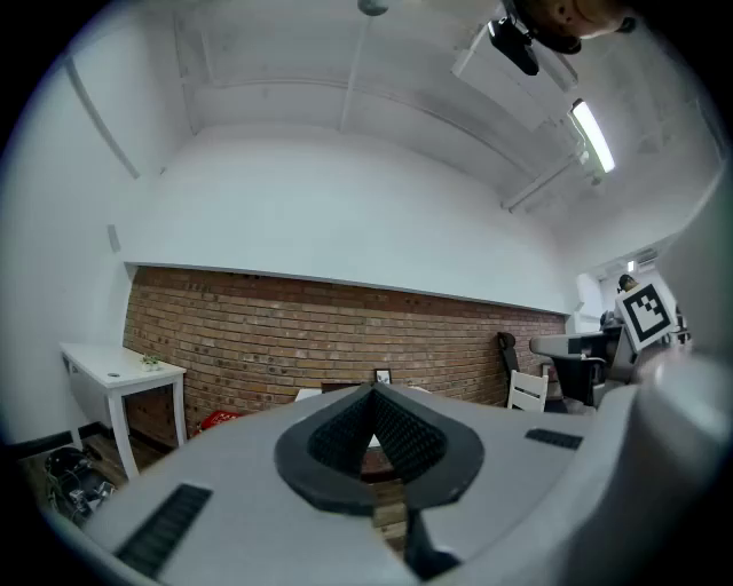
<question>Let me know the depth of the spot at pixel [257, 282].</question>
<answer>1.029 m</answer>
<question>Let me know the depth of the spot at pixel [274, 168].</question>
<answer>1.100 m</answer>
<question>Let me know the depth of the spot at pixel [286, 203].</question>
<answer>1.060 m</answer>
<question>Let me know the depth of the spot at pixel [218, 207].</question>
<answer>0.920 m</answer>
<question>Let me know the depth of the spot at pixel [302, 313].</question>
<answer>1.061 m</answer>
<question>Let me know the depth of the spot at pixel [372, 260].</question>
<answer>1.118 m</answer>
